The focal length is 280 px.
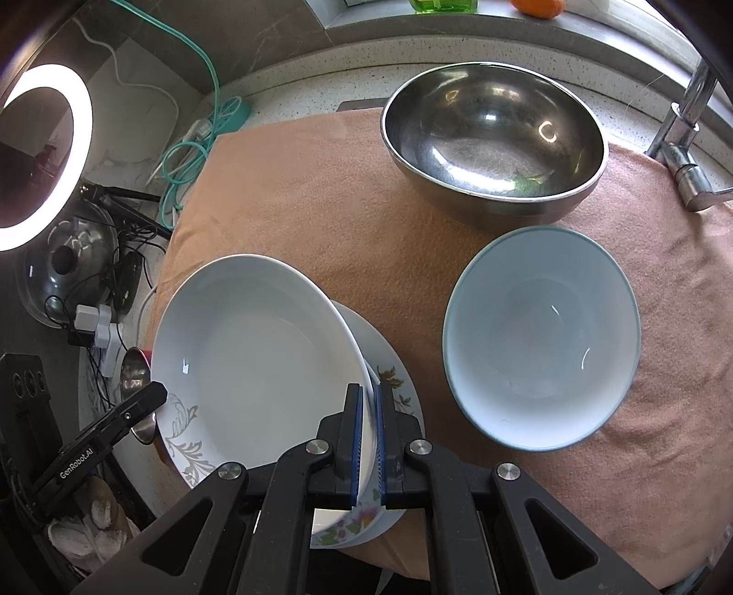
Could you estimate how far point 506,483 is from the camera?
0.195ft

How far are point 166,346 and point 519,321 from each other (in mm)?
239

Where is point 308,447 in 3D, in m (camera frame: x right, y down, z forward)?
(-0.018, 0.039, 0.077)

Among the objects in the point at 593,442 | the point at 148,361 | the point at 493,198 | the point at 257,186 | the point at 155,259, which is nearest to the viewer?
the point at 493,198

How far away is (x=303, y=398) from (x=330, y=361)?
31 mm

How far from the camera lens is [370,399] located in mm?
119

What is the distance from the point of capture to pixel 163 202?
0.419 metres

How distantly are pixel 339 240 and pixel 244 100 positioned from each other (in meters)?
0.418

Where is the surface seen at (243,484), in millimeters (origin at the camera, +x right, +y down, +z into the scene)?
(-34, 45, 62)

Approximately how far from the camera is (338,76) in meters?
0.325

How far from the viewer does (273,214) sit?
0.835 feet

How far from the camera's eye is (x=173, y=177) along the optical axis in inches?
14.56

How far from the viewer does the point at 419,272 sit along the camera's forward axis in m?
0.195

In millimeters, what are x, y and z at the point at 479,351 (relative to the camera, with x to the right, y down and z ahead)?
(57, 17, 137)

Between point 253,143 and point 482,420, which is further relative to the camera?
point 253,143

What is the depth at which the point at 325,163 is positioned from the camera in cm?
24.6

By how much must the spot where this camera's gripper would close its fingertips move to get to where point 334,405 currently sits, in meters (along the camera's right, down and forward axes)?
(-0.020, 0.012, 0.022)

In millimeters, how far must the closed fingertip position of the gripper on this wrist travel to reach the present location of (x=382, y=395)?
22

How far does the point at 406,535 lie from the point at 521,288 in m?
0.194

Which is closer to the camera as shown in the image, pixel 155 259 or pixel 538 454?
pixel 538 454

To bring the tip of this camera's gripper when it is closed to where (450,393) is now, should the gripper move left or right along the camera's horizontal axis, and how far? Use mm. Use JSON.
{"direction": "right", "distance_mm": 53}

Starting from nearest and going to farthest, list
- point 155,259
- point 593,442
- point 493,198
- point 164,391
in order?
point 493,198
point 593,442
point 164,391
point 155,259

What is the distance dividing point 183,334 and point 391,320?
156 millimetres

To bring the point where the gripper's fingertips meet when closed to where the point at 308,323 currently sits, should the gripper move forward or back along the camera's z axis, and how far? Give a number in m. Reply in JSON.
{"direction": "forward", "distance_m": 0.026}

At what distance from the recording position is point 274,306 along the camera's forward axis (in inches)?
6.48

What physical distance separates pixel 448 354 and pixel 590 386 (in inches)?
3.46
